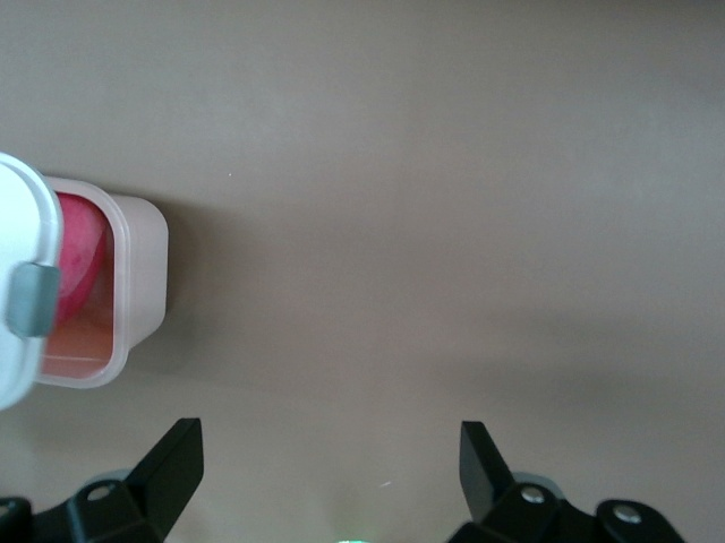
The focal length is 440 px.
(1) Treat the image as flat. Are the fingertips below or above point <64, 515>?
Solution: above
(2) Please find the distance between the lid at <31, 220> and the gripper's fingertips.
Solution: about 15 in
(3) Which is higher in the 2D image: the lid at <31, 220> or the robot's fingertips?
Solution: the lid at <31, 220>
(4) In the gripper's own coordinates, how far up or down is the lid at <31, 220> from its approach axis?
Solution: up 3 in
